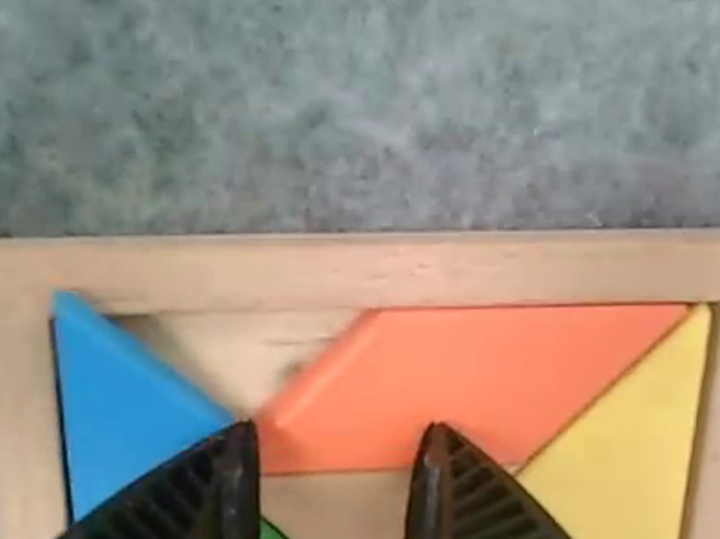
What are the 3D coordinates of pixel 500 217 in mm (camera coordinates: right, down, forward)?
(21, -8, 127)

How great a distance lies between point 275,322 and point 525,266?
0.124ft

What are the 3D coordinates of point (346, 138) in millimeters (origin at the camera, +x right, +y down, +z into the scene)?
(-2, -19, 120)

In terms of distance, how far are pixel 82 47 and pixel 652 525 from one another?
11.5 centimetres

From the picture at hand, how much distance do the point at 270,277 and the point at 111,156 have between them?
2.8 centimetres

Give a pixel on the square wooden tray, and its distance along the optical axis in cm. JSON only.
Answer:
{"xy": [368, 270], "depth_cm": 11.8}

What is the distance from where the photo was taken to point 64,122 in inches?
4.46

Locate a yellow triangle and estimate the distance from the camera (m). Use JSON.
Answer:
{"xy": [621, 465], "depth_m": 0.132}

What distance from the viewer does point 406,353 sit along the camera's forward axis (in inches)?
4.79

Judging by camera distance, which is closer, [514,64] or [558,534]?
[558,534]

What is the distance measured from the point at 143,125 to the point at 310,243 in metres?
0.029

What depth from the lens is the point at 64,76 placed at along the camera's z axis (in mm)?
112

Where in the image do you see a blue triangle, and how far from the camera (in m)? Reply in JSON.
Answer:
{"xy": [116, 411], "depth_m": 0.116}

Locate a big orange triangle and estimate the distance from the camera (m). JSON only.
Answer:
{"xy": [476, 384], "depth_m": 0.125}

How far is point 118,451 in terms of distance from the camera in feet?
0.386

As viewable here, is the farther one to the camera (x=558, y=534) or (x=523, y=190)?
(x=523, y=190)

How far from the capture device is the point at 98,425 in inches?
4.58

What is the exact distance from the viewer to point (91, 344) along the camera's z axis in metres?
0.113

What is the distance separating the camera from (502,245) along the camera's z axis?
120 mm

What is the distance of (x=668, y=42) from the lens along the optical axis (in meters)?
0.126
